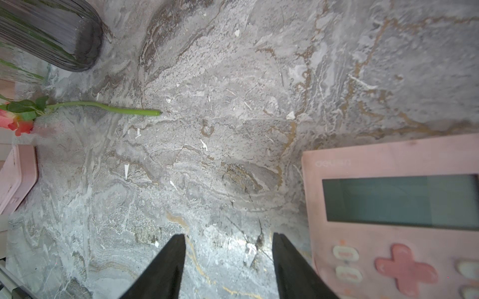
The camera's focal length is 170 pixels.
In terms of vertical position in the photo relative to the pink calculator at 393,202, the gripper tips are further down.
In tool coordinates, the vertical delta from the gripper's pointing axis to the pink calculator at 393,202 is 2.5 cm up.
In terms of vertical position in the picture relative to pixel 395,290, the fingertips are further up.
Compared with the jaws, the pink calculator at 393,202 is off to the right.
